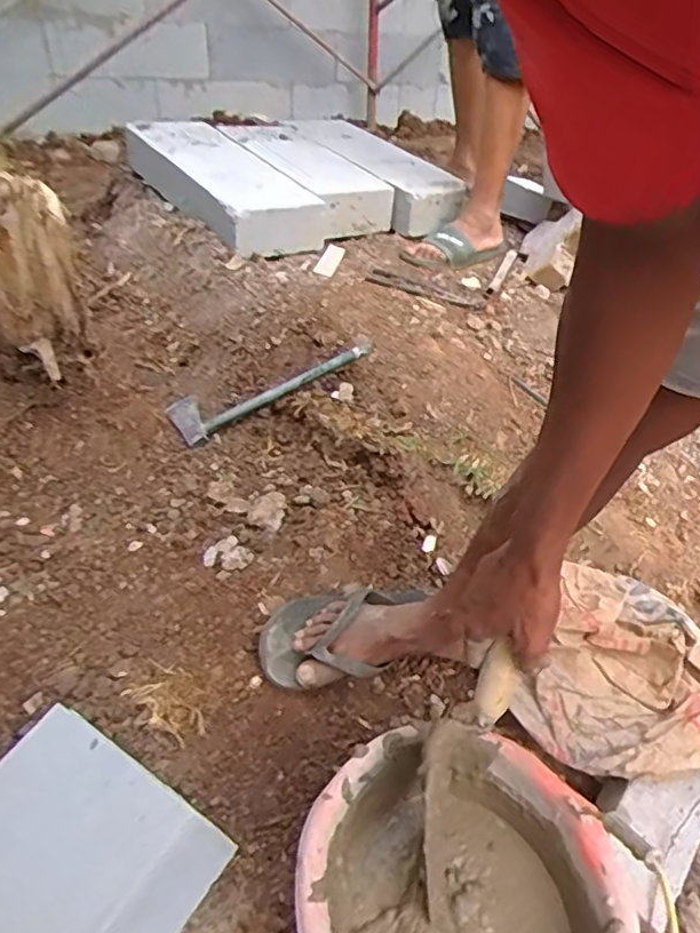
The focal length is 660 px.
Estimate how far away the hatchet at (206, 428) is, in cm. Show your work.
Endpoints: (182, 440), (365, 343)
True span ~ 33.0 cm
Span in the image = sqrt((365 - 182)**2 + (440 - 343)**2) = 207 px
Distance from the camera = focal length * true span / span in the image = 660 * 33.0 / 207 = 105.2 cm
